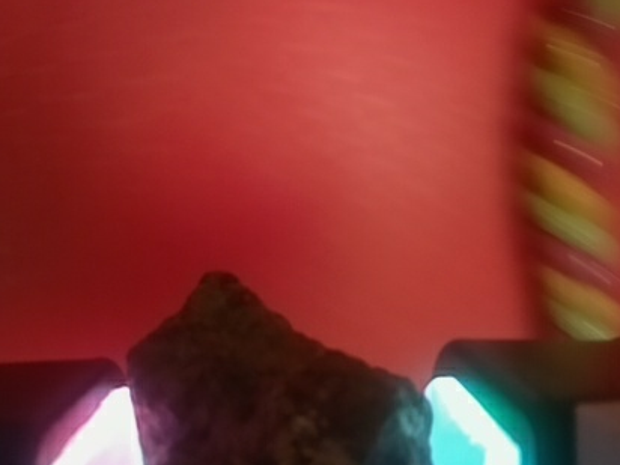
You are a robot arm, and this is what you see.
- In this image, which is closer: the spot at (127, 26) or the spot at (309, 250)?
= spot at (127, 26)
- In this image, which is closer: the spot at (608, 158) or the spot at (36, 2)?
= spot at (36, 2)
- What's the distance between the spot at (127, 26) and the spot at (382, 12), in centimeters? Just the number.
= 6.3
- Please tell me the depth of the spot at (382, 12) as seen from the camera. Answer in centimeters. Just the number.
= 12.2
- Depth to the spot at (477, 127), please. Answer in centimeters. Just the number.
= 13.4
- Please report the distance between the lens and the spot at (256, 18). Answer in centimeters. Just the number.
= 11.7
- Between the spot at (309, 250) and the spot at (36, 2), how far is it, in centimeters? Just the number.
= 8.9
